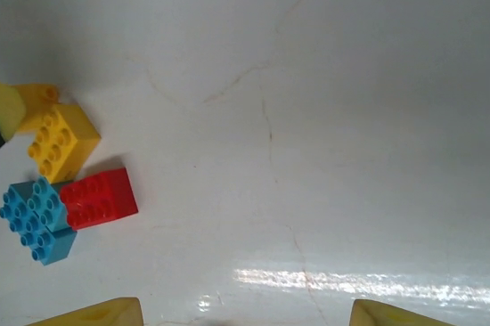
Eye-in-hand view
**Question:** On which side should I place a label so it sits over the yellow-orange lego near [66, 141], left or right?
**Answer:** left

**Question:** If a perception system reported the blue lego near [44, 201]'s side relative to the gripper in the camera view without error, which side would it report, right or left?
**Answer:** left

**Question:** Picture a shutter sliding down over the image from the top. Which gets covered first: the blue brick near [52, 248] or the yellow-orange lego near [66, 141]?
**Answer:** the yellow-orange lego

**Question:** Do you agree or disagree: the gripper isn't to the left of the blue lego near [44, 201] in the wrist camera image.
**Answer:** agree

